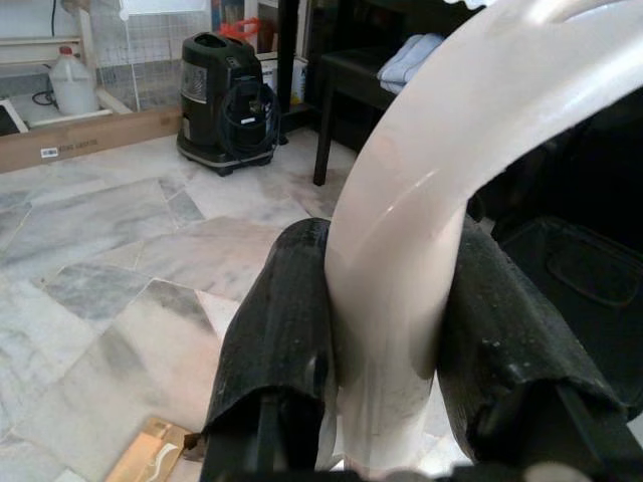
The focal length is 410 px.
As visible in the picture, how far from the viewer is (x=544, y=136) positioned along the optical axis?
0.076 m

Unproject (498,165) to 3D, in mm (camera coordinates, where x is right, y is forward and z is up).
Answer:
(32, 73, 12)

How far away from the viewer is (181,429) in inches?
29.17

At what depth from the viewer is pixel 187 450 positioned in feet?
2.334

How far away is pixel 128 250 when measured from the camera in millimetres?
1097

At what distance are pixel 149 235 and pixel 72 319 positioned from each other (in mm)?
317

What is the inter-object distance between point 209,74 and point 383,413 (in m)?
1.391

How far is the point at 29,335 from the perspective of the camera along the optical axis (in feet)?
2.846

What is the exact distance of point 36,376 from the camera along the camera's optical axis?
806 millimetres

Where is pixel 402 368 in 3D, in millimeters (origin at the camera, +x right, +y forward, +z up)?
(14, 70, -23)

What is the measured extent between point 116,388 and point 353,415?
2.878 feet

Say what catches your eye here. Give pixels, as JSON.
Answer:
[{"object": "dustpan handle", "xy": [402, 252]}]

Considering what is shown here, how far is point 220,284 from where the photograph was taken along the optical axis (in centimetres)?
104.5

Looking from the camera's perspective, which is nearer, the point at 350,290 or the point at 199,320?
the point at 350,290

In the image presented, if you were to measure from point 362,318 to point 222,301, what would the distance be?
98.3 centimetres

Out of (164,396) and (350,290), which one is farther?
(164,396)

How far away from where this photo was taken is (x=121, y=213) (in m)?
1.211
